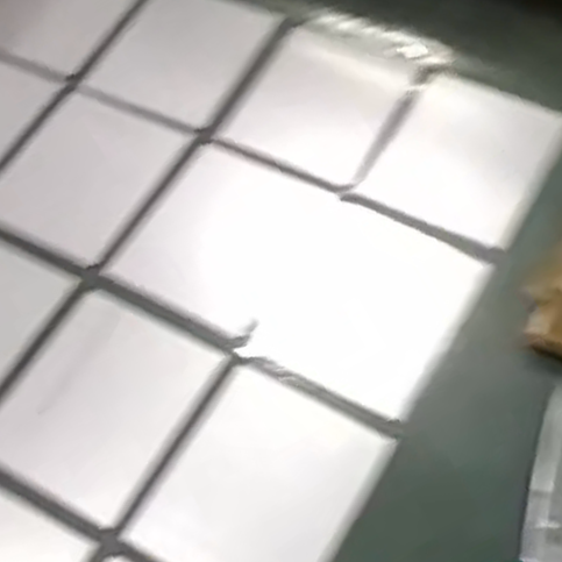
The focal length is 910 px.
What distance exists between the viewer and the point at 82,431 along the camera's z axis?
0.415 m

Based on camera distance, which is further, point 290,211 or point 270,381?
point 290,211

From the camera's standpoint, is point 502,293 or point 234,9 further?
point 234,9

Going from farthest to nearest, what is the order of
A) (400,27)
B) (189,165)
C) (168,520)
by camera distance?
(400,27) → (189,165) → (168,520)

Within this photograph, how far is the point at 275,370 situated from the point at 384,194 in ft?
0.396

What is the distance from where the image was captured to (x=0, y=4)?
57.4 cm

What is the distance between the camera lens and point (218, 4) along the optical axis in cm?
57.0

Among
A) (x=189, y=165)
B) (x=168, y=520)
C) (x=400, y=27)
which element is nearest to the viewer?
(x=168, y=520)

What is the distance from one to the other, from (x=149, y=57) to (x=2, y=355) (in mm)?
205

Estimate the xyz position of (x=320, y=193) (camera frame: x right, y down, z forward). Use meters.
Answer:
(0.020, -0.046, 0.490)

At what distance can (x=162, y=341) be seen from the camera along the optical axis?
0.442 metres

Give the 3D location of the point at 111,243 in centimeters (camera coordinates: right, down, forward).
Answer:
(-8.8, -1.9, 46.8)

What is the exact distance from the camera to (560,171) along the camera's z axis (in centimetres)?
49.7

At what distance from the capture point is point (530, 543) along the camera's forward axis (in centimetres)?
38.2

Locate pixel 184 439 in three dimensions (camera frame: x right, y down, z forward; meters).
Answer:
(-0.044, 0.072, 0.411)

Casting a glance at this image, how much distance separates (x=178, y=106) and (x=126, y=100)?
1.22 inches

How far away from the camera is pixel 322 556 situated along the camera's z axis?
0.387m

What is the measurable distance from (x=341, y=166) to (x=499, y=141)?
87mm

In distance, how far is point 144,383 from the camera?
42.8cm

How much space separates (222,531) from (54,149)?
0.787 ft

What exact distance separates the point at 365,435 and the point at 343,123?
185mm

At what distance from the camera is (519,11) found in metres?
0.569

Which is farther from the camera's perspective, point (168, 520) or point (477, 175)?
point (477, 175)
